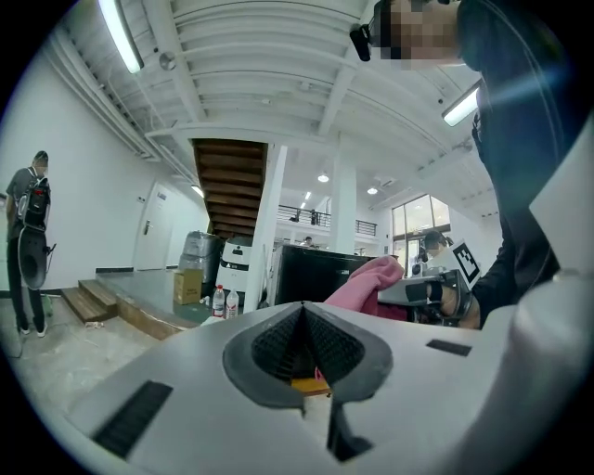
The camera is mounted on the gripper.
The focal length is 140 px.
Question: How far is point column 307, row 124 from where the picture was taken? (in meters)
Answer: Estimated at 1.61 metres.

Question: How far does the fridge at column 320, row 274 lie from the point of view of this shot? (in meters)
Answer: Maybe 0.47 metres.

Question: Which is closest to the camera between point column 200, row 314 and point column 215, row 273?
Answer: That would be point column 200, row 314.

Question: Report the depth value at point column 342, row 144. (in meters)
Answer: 1.66 metres from the camera.

